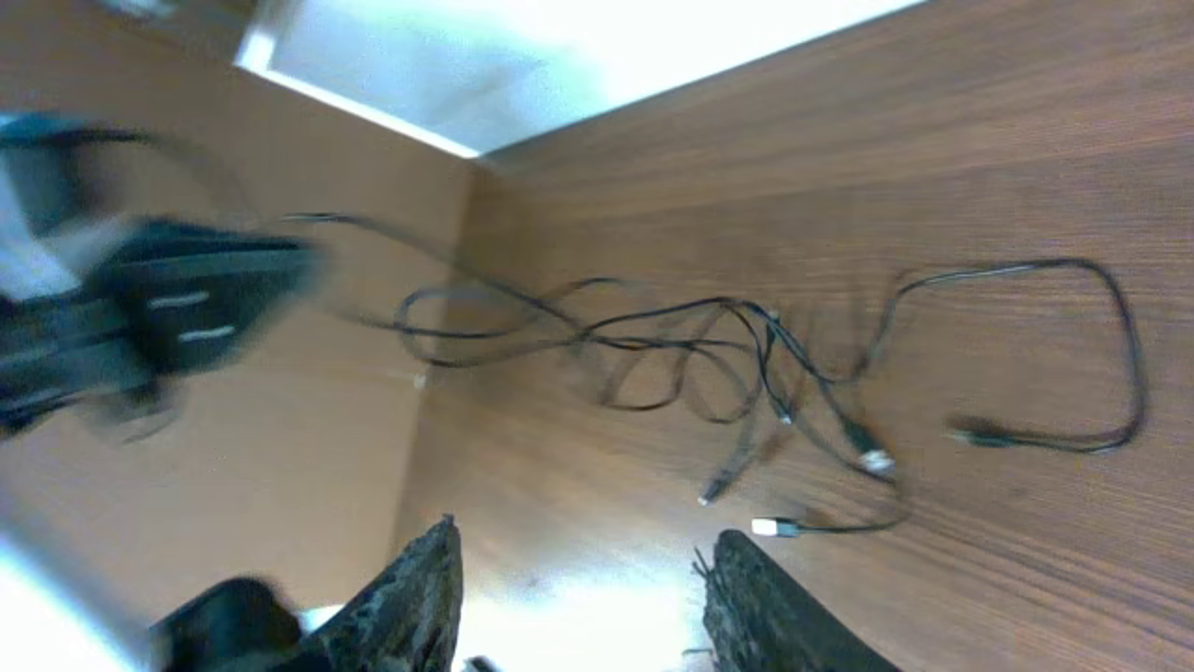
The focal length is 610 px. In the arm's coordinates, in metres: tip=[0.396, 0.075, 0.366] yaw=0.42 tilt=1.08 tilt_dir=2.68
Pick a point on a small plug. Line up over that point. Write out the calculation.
Small plug: pixel (765, 525)
Going straight down, the gripper lands at: (1131, 547)
Gap right in the picture ≈ -0.232 m
Gap up in the picture ≈ 0.014 m
Picture right, in the arm's axes = (cos(yaw), sin(yaw)) = (cos(0.42), sin(0.42)) = (0.913, 0.408)
Picture up, in the arm's axes = (-sin(yaw), cos(yaw)) = (-0.408, 0.913)
Move = gap right · picture right + gap up · picture up = -0.232 · (0.913, 0.408) + 0.014 · (-0.408, 0.913) = (-0.218, -0.082) m
New position = tip + move = (0.396, 0.075) + (-0.218, -0.082) = (0.178, -0.007) m
Distance to move = √((-0.218)² + (-0.082)²) = 0.233 m
Lined up already (within 0.02 m)? 0.233 ≥ 0.02, so no
